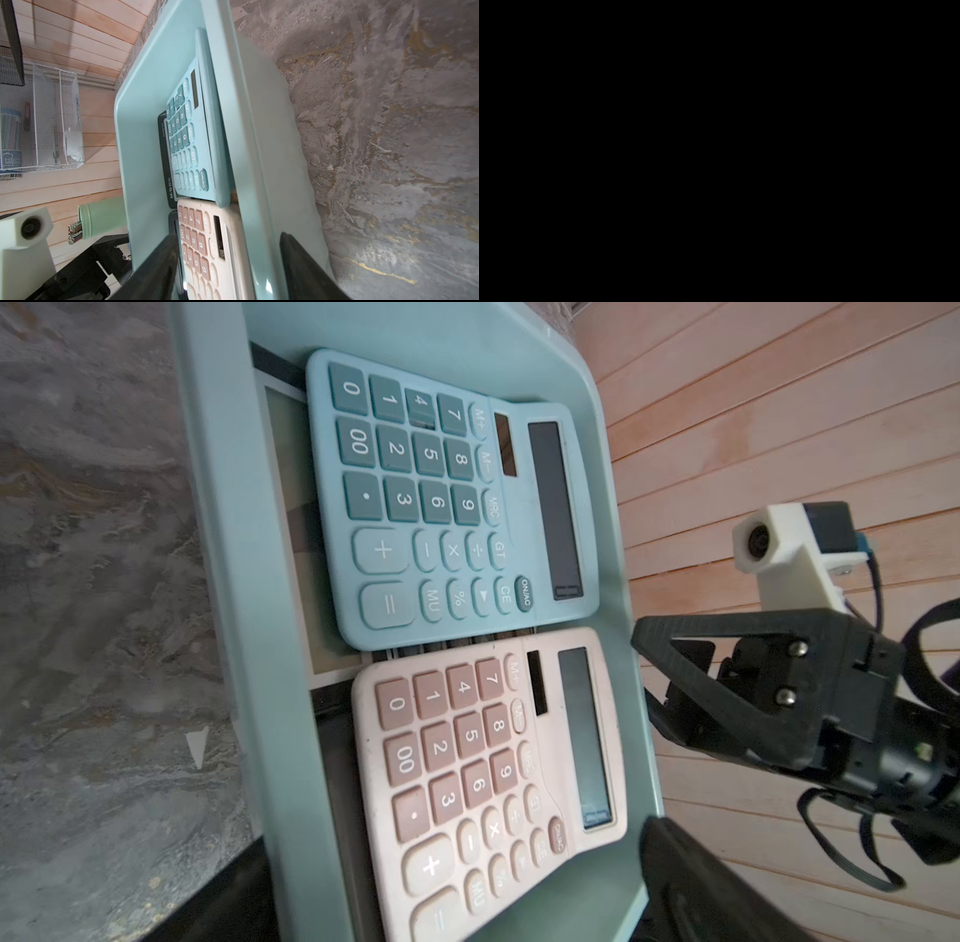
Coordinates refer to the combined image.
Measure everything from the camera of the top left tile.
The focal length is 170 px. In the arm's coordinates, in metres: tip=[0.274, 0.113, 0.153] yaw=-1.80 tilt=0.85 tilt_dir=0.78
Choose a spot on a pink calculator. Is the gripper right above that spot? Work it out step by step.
Pink calculator: pixel (205, 247)
Spot straight below the gripper: (313, 190)
Gap right in the picture ≈ -0.041 m
Gap up in the picture ≈ -0.026 m
Picture right, in the arm's axes = (cos(yaw), sin(yaw)) = (cos(-1.80), sin(-1.80)) = (-0.227, -0.974)
Picture up, in the arm's axes = (-sin(yaw), cos(yaw)) = (0.974, -0.227)
Move = gap right × picture right + gap up × picture up = -0.041 × (-0.227, -0.974) + (-0.026) × (0.974, -0.227) = (-0.016, 0.046) m
New position = tip + move = (0.274, 0.113) + (-0.016, 0.046) = (0.258, 0.159) m
Distance to move = √((-0.016)² + 0.046²) = 0.049 m
Lined up (within 0.02 m)? 0.049 ≥ 0.02, so no
